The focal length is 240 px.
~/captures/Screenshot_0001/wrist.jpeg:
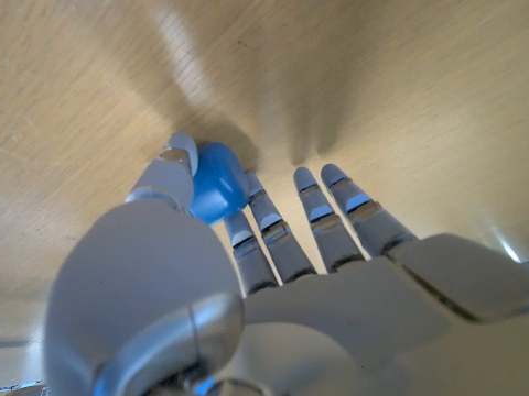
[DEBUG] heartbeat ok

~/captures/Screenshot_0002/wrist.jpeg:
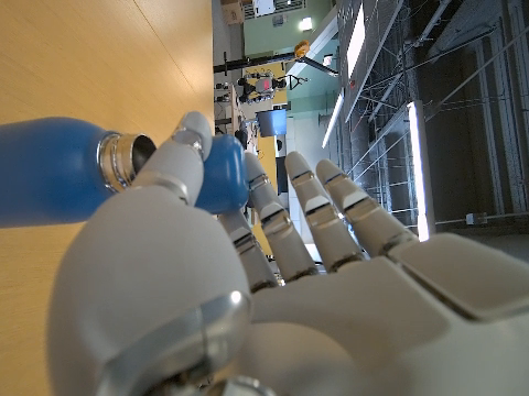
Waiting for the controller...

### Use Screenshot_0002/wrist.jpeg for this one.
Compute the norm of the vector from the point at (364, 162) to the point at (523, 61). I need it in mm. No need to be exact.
2870

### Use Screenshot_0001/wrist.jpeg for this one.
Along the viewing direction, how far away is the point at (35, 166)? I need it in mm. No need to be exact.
130

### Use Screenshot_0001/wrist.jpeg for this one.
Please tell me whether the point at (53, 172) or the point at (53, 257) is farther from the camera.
point at (53, 257)

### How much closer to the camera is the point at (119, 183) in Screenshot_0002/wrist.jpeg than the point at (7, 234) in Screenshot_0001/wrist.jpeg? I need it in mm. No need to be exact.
22

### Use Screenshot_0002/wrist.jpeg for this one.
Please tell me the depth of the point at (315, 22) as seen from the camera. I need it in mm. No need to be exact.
6117

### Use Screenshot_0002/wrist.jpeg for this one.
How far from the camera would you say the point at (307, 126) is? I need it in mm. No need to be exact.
5874

